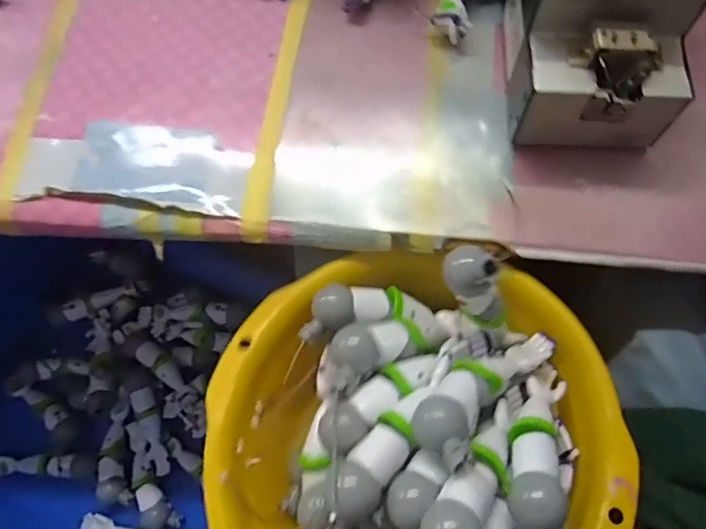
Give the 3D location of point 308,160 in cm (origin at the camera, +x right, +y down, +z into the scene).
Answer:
(-3.5, -8.9, 45.2)

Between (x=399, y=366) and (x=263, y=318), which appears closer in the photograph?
(x=399, y=366)

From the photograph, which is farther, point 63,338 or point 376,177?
point 63,338

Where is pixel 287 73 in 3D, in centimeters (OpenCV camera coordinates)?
(-5.7, -17.3, 47.8)

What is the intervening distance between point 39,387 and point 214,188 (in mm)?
597

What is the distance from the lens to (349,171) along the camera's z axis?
44.8 cm

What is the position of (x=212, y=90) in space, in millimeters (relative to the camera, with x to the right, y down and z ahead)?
(-121, -155, 479)

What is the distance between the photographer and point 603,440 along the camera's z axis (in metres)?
0.370

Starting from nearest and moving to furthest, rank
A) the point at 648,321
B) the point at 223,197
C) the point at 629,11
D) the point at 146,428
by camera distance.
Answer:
the point at 629,11, the point at 223,197, the point at 648,321, the point at 146,428

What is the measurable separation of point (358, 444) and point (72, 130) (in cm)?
35.1

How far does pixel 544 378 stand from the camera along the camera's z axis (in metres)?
0.423

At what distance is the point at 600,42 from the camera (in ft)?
1.168

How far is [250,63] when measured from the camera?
48.6cm

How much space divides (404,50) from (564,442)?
36.3 centimetres

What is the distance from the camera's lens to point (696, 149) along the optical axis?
1.357 ft

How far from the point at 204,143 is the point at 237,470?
260mm

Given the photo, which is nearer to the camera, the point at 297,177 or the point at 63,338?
the point at 297,177

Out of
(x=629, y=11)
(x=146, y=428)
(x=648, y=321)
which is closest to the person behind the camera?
(x=629, y=11)

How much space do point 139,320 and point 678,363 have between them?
718 mm

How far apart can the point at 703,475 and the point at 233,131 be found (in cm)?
49.5

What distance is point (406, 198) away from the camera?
439 millimetres

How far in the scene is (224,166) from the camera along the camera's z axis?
1.479ft

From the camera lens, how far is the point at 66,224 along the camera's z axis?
0.452m
